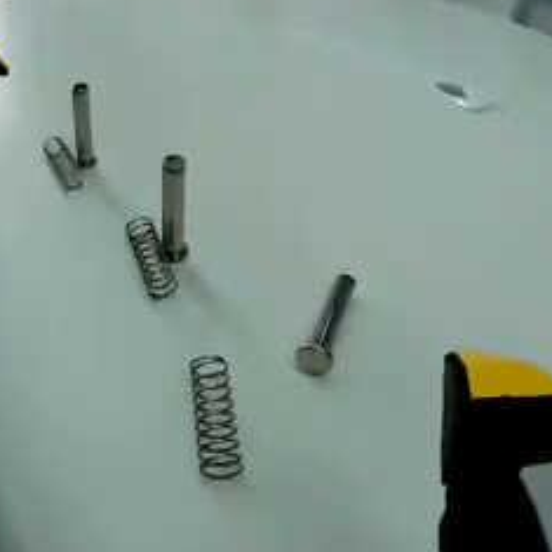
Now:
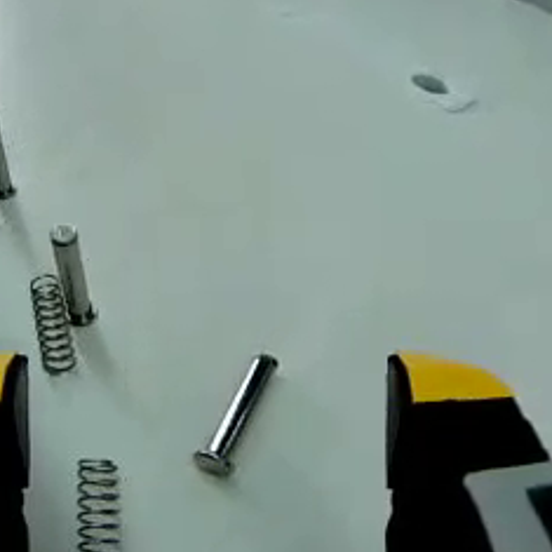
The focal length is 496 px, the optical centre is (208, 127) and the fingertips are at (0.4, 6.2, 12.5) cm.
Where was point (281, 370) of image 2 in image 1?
[358, 293]
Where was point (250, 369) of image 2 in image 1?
[335, 285]
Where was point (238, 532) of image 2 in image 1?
[340, 419]
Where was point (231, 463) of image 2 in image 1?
[331, 355]
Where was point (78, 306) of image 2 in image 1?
[174, 244]
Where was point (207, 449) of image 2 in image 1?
[310, 344]
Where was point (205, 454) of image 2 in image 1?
[308, 348]
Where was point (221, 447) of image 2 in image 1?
[320, 341]
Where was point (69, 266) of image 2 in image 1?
[174, 198]
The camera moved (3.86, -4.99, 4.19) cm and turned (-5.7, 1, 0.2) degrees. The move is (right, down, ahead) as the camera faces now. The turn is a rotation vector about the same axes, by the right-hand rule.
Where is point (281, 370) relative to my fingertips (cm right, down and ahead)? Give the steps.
Same point in image 1: (358, 293)
Lens distortion: too large to triangulate
Depth ~ 20.3 cm
Right of the camera ~ 3.3 cm
Down from the camera ~ 11.0 cm
From the fingertips = (right, down, depth) - fingertips = (3.3, 11.0, 20.3) - (0.4, 6.2, 12.5) = (2.9, 4.8, 7.8) cm
Between the fingers? no
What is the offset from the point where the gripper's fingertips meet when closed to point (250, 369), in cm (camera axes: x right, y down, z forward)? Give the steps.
Same point in image 1: (335, 285)
Lens distortion: too large to triangulate
Depth ~ 19.4 cm
Right of the camera ~ 1.8 cm
Down from the camera ~ 10.4 cm
From the fingertips = (right, down, depth) - fingertips = (1.8, 10.4, 19.4) - (0.4, 6.2, 12.5) = (1.4, 4.2, 6.9) cm
Between the fingers? no
